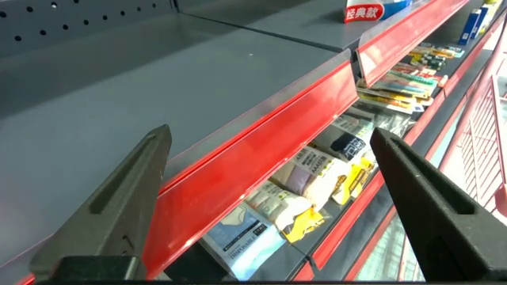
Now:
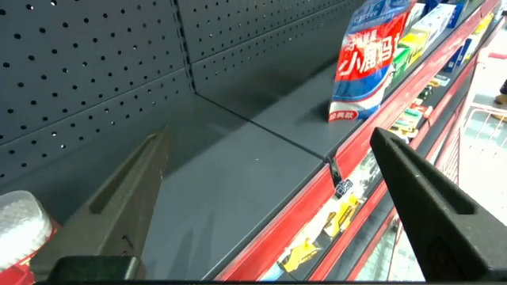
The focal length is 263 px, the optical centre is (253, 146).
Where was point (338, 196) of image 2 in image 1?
[349, 157]
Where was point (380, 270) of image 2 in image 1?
[391, 255]
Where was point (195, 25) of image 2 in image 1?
out of view
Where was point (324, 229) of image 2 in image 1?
[332, 197]
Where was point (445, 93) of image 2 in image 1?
[459, 65]
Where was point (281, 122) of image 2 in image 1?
[283, 26]
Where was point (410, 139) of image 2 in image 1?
[425, 107]
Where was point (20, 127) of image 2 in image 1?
out of view
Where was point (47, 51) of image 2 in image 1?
out of view
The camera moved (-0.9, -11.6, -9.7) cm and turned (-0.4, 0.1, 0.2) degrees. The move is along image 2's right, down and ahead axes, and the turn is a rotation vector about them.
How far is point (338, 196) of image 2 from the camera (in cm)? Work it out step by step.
Same point in image 1: (349, 157)
Lens distortion: small
With the camera's turn undone = (349, 157) rotated by (0.4, -0.1, -0.2) degrees = (348, 155)
Disparity in y = 155 - 196 = -41 px
Pixels from centre = 155 - 146 = 9 px
Depth = (focal length * move down - pixels from centre * move ahead) / disparity = (263 * (-11.6) - 9 * (-9.7)) / (-41) = (-3050.8 - (-87.3)) / (-41) = -2963.5 / (-41) = 72.3 cm
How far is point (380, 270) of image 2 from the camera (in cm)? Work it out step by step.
Same point in image 1: (391, 255)
Lens distortion: small
With the camera's turn undone = (391, 255) rotated by (0.4, -0.1, -0.2) degrees = (390, 252)
Disparity in y = 252 - 270 = -18 px
Pixels from centre = 252 - 146 = 106 px
Depth = (focal length * move down - pixels from centre * move ahead) / disparity = (263 * (-11.6) - 106 * (-9.7)) / (-18) = (-3050.8 - (-1028.2)) / (-18) = -2022.6 / (-18) = 112.4 cm
